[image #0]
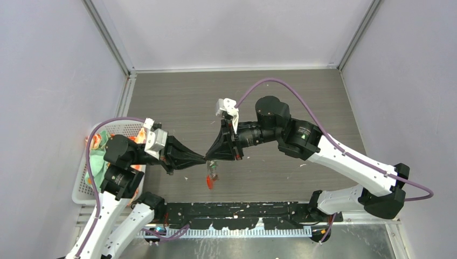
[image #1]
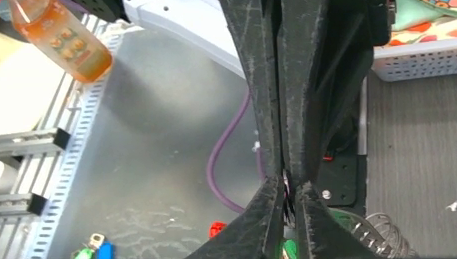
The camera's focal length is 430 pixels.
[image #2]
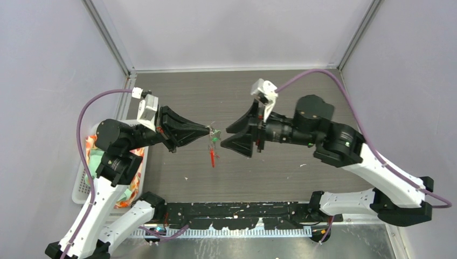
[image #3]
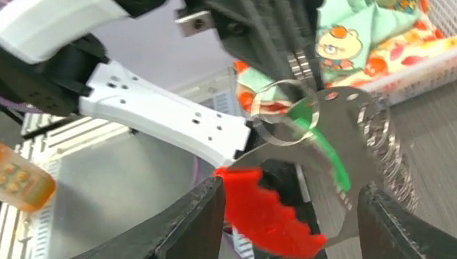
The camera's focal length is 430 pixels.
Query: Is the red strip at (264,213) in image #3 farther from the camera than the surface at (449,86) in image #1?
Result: No.
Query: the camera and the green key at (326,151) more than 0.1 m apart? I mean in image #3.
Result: Yes.
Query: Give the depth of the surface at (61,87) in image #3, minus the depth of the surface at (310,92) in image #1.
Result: 0.347 m.
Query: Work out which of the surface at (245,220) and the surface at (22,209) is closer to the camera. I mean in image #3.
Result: The surface at (245,220).
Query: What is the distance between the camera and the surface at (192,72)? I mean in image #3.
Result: About 0.863 m.
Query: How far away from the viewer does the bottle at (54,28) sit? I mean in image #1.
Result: About 0.722 m.
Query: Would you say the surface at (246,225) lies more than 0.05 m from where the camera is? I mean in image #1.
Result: Yes.
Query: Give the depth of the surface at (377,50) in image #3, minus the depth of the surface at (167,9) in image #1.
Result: 0.194 m.
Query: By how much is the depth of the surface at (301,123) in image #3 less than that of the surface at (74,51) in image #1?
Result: 0.598 m.
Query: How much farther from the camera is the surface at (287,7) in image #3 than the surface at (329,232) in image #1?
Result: 0.071 m.
